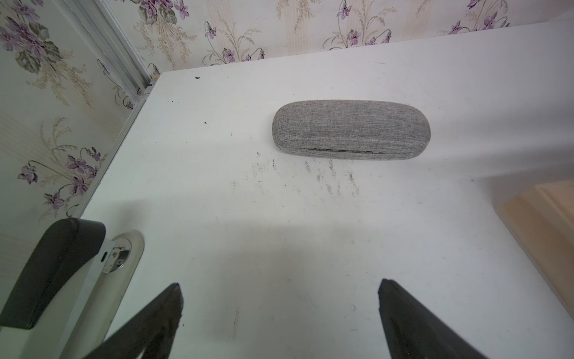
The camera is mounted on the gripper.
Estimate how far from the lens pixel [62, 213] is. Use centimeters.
27.9 cm
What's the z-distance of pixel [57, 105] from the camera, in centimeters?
28.4 cm
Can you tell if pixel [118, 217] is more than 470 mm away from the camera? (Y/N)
N
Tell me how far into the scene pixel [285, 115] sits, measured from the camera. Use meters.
0.223 m
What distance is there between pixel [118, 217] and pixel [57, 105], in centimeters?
20.7 cm
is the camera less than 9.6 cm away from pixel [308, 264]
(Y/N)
N
